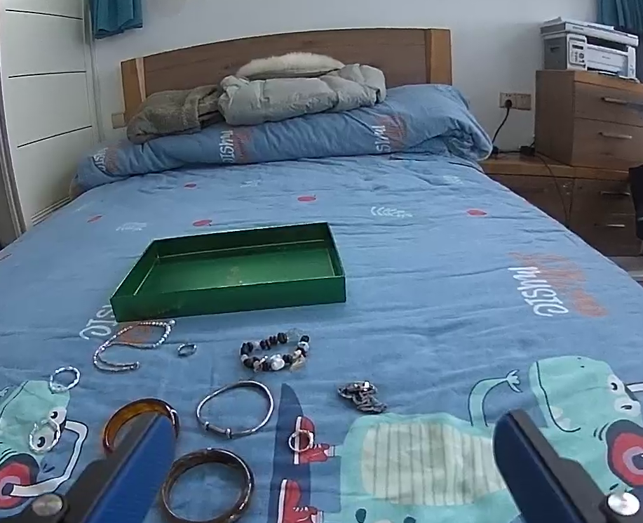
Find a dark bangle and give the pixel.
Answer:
[206, 491]

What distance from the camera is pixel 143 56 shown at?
1860mm

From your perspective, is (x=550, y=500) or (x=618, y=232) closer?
(x=550, y=500)

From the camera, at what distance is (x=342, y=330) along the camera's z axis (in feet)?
1.536

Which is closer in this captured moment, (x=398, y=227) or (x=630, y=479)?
(x=630, y=479)

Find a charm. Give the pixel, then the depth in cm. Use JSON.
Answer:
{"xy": [362, 396], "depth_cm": 36.2}

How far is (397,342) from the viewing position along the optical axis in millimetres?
444

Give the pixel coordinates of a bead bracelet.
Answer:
(275, 359)

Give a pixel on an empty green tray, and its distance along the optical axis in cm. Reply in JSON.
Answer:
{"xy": [229, 305], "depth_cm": 51.7}

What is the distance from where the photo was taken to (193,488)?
0.935 ft

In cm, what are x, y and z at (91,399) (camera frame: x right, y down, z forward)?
(-24.1, 13.8, 38.5)

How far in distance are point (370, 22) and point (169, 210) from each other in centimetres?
138.1

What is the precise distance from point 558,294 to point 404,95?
1275mm

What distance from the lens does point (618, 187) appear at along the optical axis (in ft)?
5.227

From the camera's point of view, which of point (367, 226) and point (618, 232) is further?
point (618, 232)

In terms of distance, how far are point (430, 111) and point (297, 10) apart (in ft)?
2.795

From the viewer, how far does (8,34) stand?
1.212 meters

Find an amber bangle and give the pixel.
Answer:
(111, 427)

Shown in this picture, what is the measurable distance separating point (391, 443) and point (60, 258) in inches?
30.79

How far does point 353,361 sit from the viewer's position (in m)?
0.417

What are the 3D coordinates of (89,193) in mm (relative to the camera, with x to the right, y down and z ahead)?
(-852, -261, 1409)

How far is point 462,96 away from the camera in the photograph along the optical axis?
1.673m

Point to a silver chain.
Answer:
[129,338]
